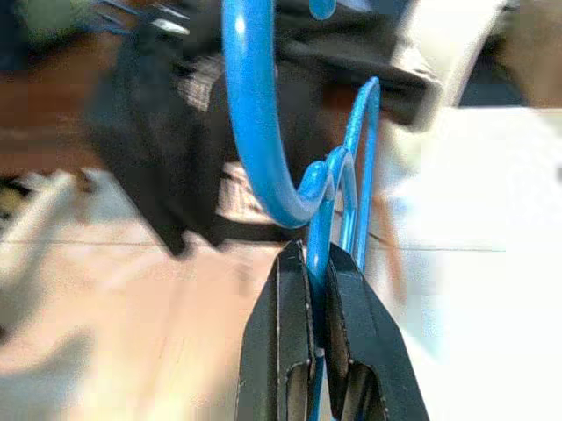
Q: how far between the spot at (66, 403) and the spot at (288, 211)
I need it in centimetres. Return JSON.
A: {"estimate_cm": 107.4}
Q: Is the spot at (66, 403) in front of the spot at (288, 211), as seen from the camera? Return JSON.
A: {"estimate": false}
Q: How far back from the lens is the spot at (278, 315) (centimetres)? Return JSON.
A: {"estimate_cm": 7.4}
